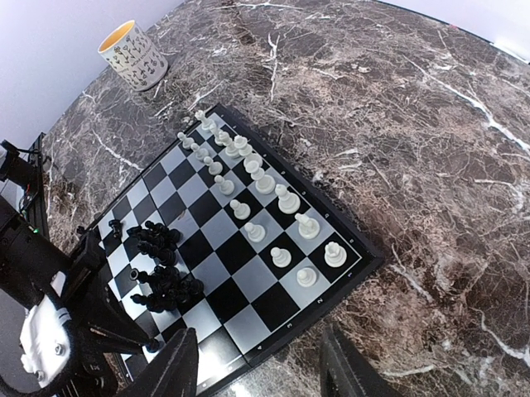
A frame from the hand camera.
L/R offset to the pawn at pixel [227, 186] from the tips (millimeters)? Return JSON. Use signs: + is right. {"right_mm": -32}
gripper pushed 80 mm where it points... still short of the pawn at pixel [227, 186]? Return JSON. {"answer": true}
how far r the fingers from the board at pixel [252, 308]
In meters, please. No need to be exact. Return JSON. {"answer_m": 0.14}
